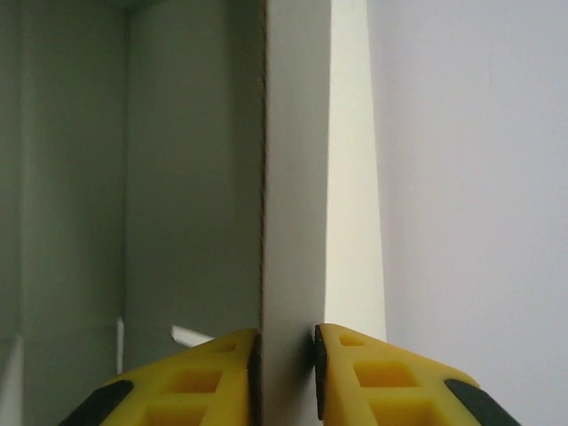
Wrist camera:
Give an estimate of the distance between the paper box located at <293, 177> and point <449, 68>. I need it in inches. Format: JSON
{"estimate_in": 15.0}

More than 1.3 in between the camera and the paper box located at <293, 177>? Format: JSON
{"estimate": true}

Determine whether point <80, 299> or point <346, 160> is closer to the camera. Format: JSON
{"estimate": "point <80, 299>"}

